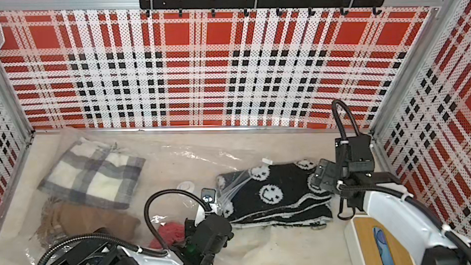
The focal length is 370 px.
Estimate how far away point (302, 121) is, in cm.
126.7
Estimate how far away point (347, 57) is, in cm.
107.4
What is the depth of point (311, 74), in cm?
112.7
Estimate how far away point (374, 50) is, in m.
1.053
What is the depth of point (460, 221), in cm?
90.8
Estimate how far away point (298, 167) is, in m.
1.053
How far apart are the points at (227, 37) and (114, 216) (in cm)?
58.0
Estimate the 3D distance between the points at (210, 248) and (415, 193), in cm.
71.5
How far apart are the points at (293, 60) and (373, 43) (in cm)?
21.7
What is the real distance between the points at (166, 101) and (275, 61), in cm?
36.2
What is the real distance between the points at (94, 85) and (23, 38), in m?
0.234
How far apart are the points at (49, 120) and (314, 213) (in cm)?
89.6
